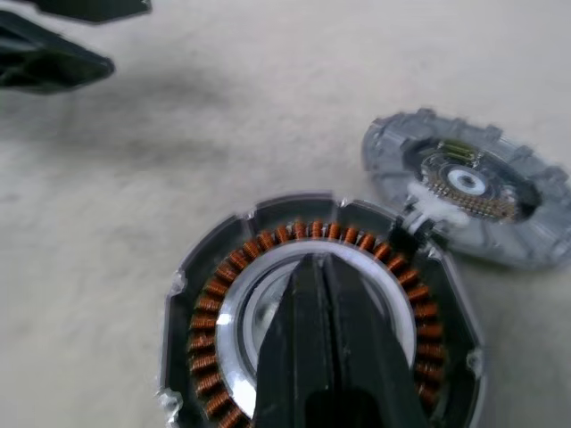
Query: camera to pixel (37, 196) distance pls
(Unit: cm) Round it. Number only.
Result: 16
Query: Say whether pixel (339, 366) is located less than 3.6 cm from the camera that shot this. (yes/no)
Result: No.
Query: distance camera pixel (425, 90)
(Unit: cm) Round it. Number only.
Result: 21
